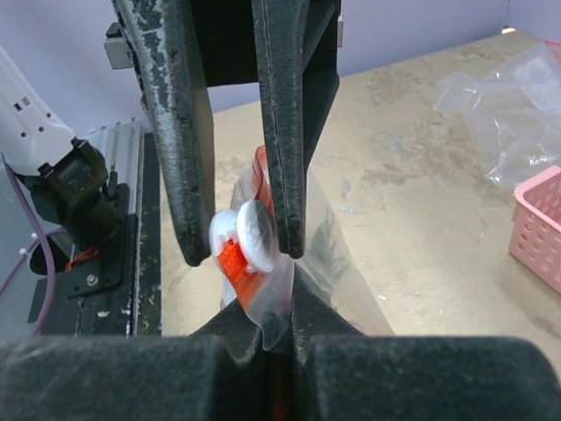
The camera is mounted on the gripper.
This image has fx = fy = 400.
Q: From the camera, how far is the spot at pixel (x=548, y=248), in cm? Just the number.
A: 36.9
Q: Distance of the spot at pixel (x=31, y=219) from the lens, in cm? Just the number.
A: 44.1
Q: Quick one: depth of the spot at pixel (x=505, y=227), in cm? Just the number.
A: 45.4
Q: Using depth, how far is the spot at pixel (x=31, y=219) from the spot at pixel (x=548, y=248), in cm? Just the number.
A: 53.2
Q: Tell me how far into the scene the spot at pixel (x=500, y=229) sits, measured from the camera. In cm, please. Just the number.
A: 45.3
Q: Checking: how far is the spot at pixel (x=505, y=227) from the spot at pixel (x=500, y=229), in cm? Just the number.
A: 0.7
